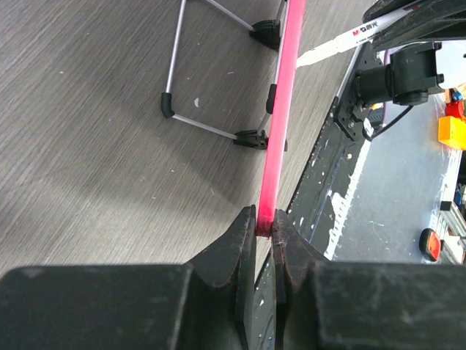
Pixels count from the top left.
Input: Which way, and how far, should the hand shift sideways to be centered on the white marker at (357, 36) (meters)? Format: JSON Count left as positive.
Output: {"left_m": -0.056}
